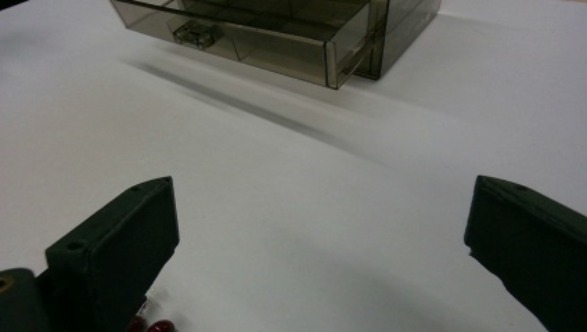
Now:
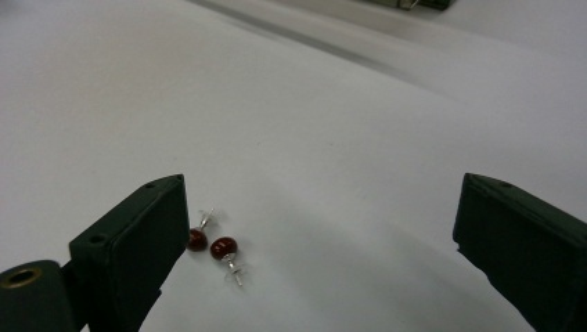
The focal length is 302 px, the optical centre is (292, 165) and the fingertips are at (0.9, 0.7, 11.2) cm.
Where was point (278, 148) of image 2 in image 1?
[223, 220]
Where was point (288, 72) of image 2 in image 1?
[236, 142]
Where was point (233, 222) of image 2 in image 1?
[175, 300]
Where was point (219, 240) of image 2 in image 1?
[156, 323]
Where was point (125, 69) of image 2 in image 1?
[80, 142]
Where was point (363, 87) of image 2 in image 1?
[304, 156]
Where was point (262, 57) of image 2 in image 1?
[212, 127]
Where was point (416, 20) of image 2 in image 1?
[352, 89]
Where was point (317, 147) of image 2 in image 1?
[260, 217]
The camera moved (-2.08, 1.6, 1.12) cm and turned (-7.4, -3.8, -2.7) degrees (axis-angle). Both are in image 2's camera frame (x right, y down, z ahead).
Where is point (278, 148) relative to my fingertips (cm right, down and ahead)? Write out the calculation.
Match in image 1: (223, 220)
Lens distortion: small
With the camera's turn undone = (223, 220) rotated by (7.4, 3.8, 2.7) degrees = (243, 177)
Shift in x = 243 - 278 = -35 px
Pixels from centre = 243 - 292 = -49 px
Depth = (focal length · move right - pixels from centre · move ahead) / shift = (302 · (-2.08) - (-49) · 1.12) / (-35) = (-628.16 - (-54.88)) / (-35) = -573.28 / (-35) = 16.4 cm
Right of the camera = (x - centre x) · depth / focal length = (278 - 292) · 16.4 / 302 = -0.8 cm
Down from the camera = (y - centre y) · depth / focal length = (148 - 165) · 16.4 / 302 = -0.9 cm
From the fingertips = (right, down, depth) - fingertips = (-0.8, -0.9, 16.4) - (0.9, 0.7, 11.2) = (-1.7, -1.6, 5.2) cm
Between the fingers? no
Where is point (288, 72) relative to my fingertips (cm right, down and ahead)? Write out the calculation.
Match in image 1: (236, 142)
Lens distortion: small
With the camera's turn undone = (236, 142) rotated by (7.4, 3.8, 2.7) degrees = (258, 100)
Shift in x = 258 - 288 = -30 px
Pixels from centre = 258 - 292 = -34 px
Depth = (focal length · move right - pixels from centre · move ahead) / shift = (302 · (-2.08) - (-34) · 1.12) / (-30) = (-628.16 - (-38.08)) / (-30) = -590.08 / (-30) = 19.7 cm
Right of the camera = (x - centre x) · depth / focal length = (288 - 292) · 19.7 / 302 = -0.3 cm
Down from the camera = (y - centre y) · depth / focal length = (72 - 165) · 19.7 / 302 = -6.1 cm
From the fingertips = (right, down, depth) - fingertips = (-0.3, -6.1, 19.7) - (0.9, 0.7, 11.2) = (-1.2, -6.8, 8.5) cm
Between the fingers? no
